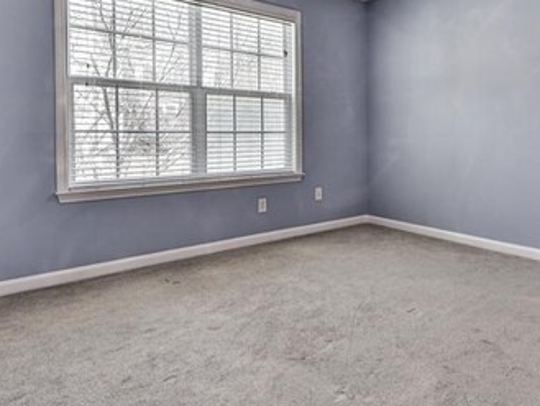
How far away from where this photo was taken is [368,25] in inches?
174

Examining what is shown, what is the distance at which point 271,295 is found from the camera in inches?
111

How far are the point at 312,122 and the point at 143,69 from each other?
1673 mm

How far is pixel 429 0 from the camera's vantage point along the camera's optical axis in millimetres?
3765

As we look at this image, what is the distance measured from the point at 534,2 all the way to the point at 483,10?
44 centimetres

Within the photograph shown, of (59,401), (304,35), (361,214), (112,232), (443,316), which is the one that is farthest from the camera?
(361,214)

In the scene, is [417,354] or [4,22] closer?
[417,354]

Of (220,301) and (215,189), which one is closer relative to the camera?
(220,301)

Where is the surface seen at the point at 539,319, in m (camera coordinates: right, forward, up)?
(1.41, 2.28, -0.59)

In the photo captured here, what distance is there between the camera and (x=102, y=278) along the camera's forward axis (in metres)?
3.23

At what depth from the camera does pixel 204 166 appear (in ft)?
12.0

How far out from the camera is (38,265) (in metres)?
3.08

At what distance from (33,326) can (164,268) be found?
1.00m

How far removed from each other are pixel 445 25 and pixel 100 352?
3569mm

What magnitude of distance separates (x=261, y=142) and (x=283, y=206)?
2.07ft

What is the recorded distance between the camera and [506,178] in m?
3.40

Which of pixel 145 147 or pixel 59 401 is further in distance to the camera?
pixel 145 147

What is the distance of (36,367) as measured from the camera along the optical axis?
6.89ft

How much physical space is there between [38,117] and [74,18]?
27.7 inches

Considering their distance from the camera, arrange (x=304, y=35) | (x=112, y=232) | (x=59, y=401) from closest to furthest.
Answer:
(x=59, y=401) → (x=112, y=232) → (x=304, y=35)

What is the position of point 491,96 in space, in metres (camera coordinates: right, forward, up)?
(1.87, 3.40, 0.90)

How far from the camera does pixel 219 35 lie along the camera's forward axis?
141 inches

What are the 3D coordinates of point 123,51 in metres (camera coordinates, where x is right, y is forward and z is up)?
(-1.04, 3.17, 1.11)
